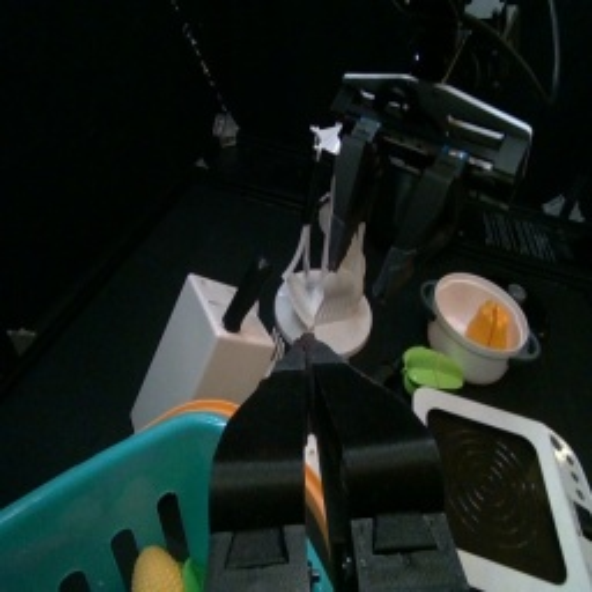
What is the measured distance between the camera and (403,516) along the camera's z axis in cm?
7.2

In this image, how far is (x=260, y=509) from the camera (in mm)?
70

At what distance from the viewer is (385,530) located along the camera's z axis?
0.072 meters

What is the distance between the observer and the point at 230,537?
70 millimetres

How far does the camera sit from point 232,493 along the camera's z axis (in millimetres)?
70

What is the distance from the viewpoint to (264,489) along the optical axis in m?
0.071

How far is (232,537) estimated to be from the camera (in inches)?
2.76
